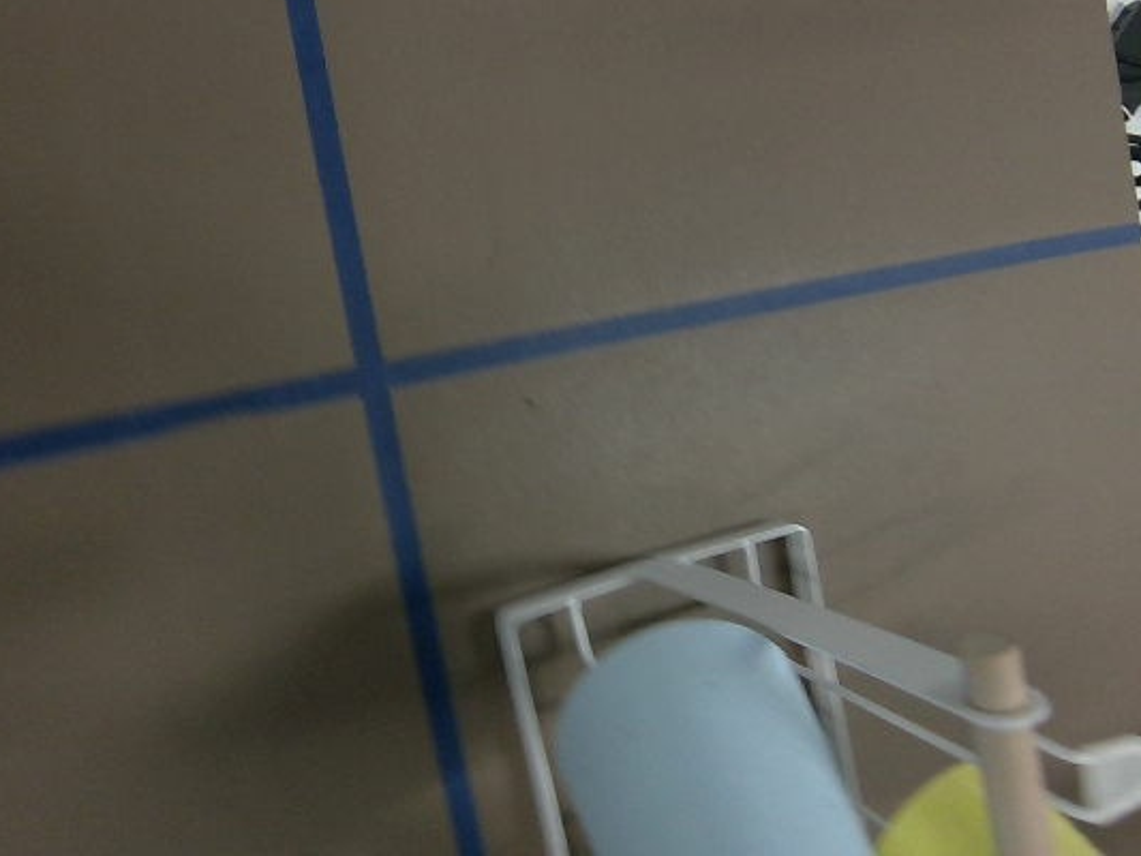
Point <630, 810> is 0.121 metres above the table.
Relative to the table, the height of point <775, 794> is 0.145 metres.
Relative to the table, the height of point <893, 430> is 0.000 metres.
